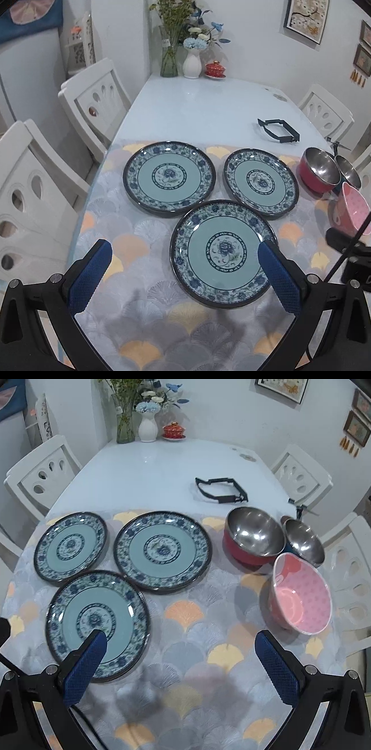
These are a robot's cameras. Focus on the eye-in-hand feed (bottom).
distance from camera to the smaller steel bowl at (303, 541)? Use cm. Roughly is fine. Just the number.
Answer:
33
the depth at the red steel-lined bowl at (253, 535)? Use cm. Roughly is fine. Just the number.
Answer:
33
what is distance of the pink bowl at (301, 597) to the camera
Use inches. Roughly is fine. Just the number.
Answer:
11
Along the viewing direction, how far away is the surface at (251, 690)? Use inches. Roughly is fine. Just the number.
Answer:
8
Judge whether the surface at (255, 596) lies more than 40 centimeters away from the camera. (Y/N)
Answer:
N
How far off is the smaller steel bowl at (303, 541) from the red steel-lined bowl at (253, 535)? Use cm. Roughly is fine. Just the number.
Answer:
13
